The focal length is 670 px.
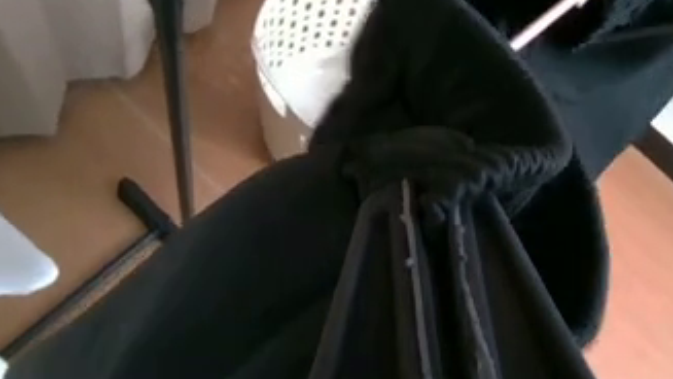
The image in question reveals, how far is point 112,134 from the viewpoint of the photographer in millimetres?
1399

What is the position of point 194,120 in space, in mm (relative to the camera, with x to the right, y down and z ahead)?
(-294, -144, 1441)

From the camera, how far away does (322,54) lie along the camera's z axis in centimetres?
147.0

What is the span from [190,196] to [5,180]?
523 millimetres

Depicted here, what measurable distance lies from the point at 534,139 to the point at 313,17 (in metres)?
1.257

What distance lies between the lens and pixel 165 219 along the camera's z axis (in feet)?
4.283

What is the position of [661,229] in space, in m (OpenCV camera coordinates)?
(0.789, 0.095, 1.587)

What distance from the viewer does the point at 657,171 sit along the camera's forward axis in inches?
65.35

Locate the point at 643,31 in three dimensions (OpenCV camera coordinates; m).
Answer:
(0.131, -0.067, 0.284)

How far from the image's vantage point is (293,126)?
44.56 inches

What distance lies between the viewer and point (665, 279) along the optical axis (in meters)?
1.532

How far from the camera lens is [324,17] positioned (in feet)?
4.521

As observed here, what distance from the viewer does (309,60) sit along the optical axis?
1471mm

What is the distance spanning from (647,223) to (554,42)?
1483 mm

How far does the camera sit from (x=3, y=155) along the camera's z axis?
1339mm

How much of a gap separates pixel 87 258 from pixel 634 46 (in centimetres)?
116.8
